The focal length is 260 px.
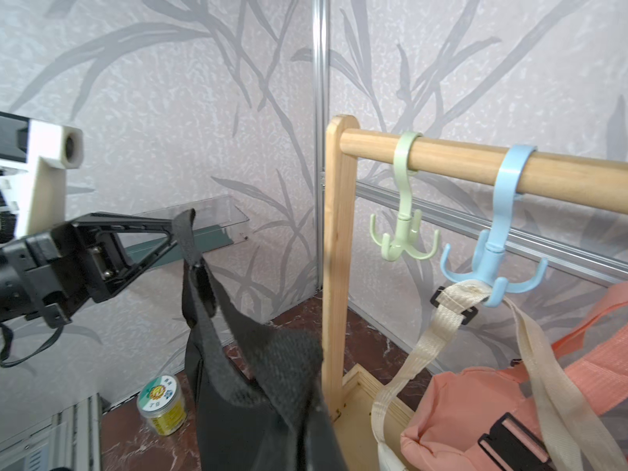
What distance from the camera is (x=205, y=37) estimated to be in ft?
1.750

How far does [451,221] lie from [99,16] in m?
0.729

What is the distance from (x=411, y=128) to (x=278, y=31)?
37.6cm

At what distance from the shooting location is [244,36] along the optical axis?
57.8 cm

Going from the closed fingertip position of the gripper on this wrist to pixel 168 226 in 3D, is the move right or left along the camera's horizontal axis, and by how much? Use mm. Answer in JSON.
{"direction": "left", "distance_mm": 126}

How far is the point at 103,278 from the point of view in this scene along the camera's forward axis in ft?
0.686

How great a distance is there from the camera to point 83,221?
20.1 cm

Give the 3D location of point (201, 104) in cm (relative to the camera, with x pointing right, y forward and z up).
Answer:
(-24.9, 57.1, 26.9)

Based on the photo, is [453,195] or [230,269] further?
[230,269]

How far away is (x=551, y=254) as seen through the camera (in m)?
0.447

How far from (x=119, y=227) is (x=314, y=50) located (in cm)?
66.6

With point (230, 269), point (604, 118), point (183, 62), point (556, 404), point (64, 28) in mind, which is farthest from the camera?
point (230, 269)

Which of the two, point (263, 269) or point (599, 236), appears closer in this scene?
point (599, 236)

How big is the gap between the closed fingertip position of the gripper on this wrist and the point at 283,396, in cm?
2.6

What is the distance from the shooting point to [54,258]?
178 millimetres

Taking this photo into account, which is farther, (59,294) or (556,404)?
(556,404)

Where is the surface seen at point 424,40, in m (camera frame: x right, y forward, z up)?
(0.207, 0.518, 0.345)

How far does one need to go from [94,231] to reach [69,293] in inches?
1.87

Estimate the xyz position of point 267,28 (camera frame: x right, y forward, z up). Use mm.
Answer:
(-108, 602, 443)

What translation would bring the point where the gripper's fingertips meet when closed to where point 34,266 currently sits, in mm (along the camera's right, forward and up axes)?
(-189, 76, 31)

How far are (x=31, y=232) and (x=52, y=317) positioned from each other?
6.4 cm

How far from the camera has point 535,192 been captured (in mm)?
205

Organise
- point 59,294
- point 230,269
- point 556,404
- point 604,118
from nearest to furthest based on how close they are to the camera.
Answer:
point 59,294 < point 556,404 < point 604,118 < point 230,269

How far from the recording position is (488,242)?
0.828ft

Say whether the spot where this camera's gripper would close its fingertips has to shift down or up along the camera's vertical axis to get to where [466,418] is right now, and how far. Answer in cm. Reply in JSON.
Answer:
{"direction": "down", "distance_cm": 25.0}

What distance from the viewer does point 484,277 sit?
0.847 feet

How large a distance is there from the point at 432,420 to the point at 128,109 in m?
0.790
